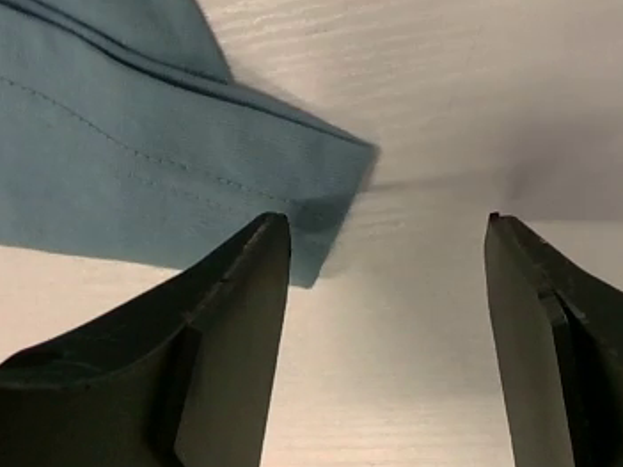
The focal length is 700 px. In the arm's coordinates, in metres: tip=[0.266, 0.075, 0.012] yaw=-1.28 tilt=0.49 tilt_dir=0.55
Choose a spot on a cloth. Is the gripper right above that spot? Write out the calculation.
Cloth: at (29, 91)
Spot straight below the gripper: (392, 204)
Offset right in the image ≈ -0.083 m
Offset up in the image ≈ 0.026 m
Image right, in the arm's axes = (cos(yaw), sin(yaw)) = (cos(-1.28), sin(-1.28)) = (0.287, -0.958)
Image up, in the arm's axes = (-sin(yaw), cos(yaw)) = (0.958, 0.287)
Move = offset right × image right + offset up × image up = -0.083 × (0.287, -0.958) + 0.026 × (0.958, 0.287) = (0.001, 0.087) m
Target = tip + move = (0.266, 0.075) + (0.001, 0.087) = (0.267, 0.162) m
Length of the move = √(0.001² + 0.087²) = 0.087 m
Lined up (within 0.02 m)? 0.087 ≥ 0.02, so no
